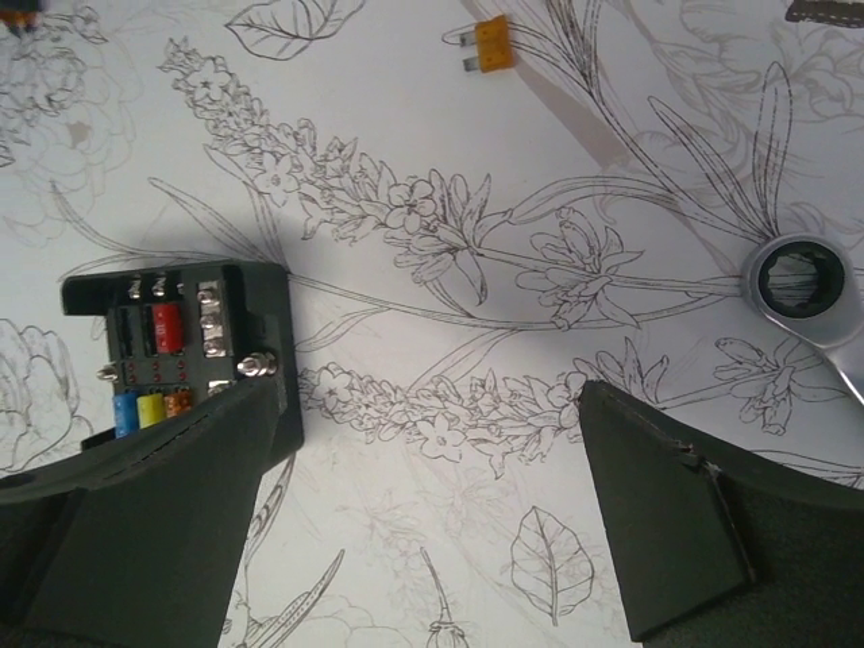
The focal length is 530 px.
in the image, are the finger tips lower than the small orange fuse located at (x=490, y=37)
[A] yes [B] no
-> A
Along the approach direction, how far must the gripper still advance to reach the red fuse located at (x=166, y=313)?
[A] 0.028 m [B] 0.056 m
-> B
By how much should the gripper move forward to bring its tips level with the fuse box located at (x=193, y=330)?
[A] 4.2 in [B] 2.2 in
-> B
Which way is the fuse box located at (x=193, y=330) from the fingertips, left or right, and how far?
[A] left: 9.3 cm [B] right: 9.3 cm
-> A
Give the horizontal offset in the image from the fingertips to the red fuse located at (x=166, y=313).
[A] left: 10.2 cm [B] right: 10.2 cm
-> A
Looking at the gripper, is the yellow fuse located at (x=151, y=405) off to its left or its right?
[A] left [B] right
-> A
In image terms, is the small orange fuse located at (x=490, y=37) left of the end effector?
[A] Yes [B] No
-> B
